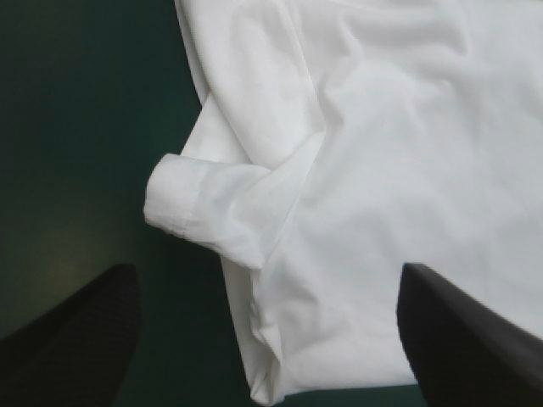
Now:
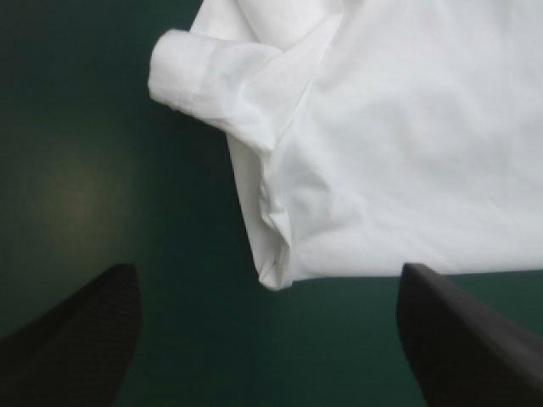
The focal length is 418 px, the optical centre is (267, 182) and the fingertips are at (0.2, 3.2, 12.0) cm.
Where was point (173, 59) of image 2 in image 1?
[167, 187]
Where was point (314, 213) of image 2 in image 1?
[303, 326]
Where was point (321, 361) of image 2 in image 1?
out of view
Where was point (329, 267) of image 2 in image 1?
[320, 380]
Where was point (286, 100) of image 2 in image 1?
[274, 217]
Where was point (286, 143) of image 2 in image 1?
[274, 260]
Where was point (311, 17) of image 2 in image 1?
[297, 136]
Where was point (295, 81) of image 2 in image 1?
[282, 199]
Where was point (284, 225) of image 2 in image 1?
[275, 340]
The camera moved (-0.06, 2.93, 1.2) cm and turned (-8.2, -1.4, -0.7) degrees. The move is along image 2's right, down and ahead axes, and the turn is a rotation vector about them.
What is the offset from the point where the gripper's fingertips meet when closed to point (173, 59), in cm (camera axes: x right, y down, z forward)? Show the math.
Same point in image 1: (167, 187)
Lens distortion: small
Without the rotation = (167, 187) rotated by (8.2, 1.4, 0.7) degrees = (177, 126)
Shift in y = 126 - 59 = 67 px
Pixels from centre = 126 - 182 = -56 px
Depth = (focal length * move down - pixels from centre * move ahead) / shift = (418 * 2.93 - (-56) * 1.2) / 67 = (1224.74 - (-67.2)) / 67 = 1291.94 / 67 = 19.3 cm
Right of the camera = (x - centre x) * depth / focal length = (173 - 267) * 19.3 / 418 = -4.3 cm
Down from the camera = (y - centre y) * depth / focal length = (59 - 182) * 19.3 / 418 = -5.7 cm
Offset = (right, down, depth) - fingertips = (-4.3, -5.7, 19.3) - (0.2, 3.2, 12.0) = (-4.5, -8.9, 7.3) cm
Would the fingertips close on that exact spot? no
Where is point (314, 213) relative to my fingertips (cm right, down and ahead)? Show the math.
Same point in image 1: (303, 326)
Lens distortion: small
Without the rotation = (303, 326) rotated by (8.2, 1.4, 0.7) degrees = (310, 263)
Shift in y = 263 - 213 = 50 px
Pixels from centre = 263 - 182 = 81 px
Depth = (focal length * move down - pixels from centre * move ahead) / shift = (418 * 2.93 - 81 * 1.2) / 50 = (1224.74 - 97.2) / 50 = 1127.54 / 50 = 22.6 cm
Right of the camera = (x - centre x) * depth / focal length = (314 - 267) * 22.6 / 418 = 2.5 cm
Down from the camera = (y - centre y) * depth / focal length = (213 - 182) * 22.6 / 418 = 1.7 cm
Offset = (right, down, depth) - fingertips = (2.5, 1.7, 22.6) - (0.2, 3.2, 12.0) = (2.3, -1.5, 10.6) cm
Would the fingertips close on that exact spot? no
